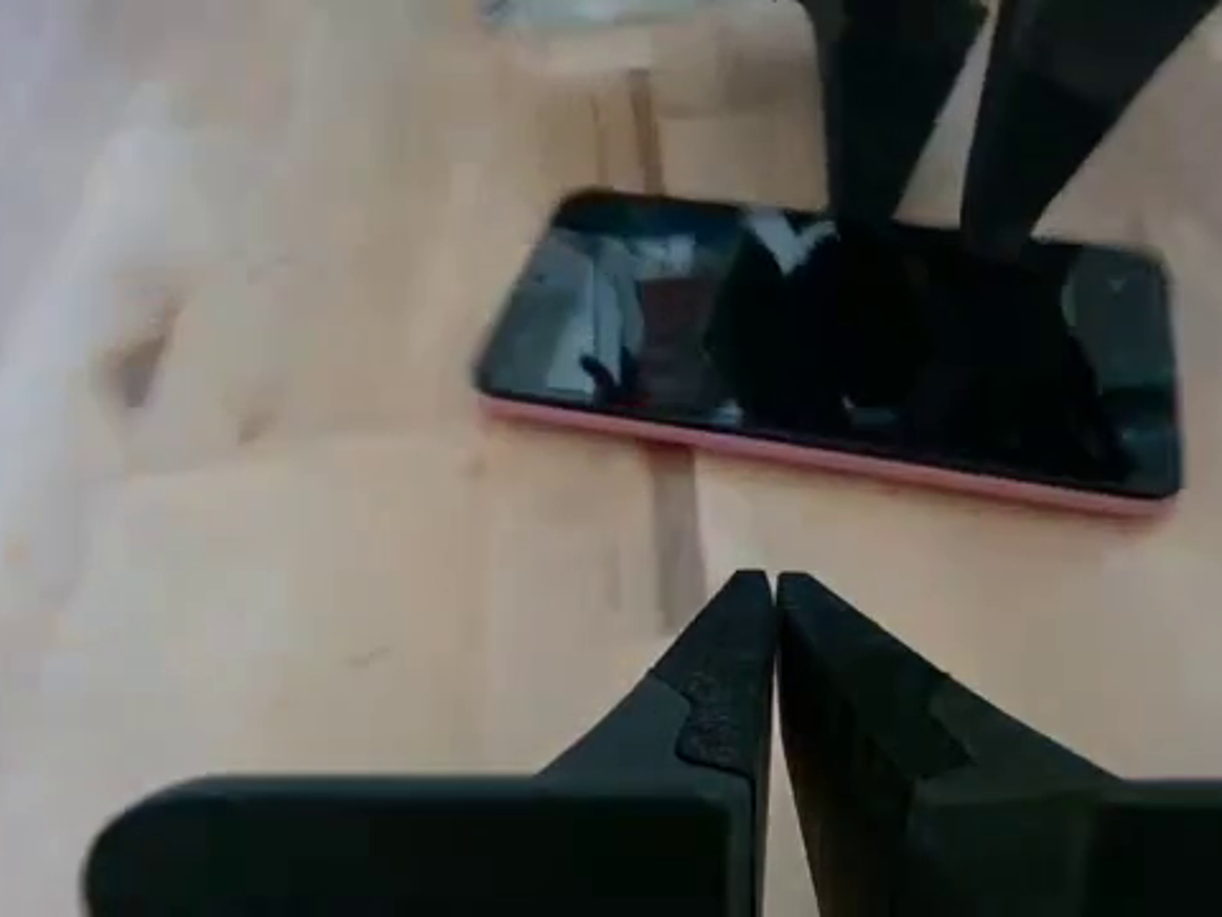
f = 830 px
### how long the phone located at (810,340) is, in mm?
I'd say 157 mm.

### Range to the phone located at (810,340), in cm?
The depth is 19.5 cm.

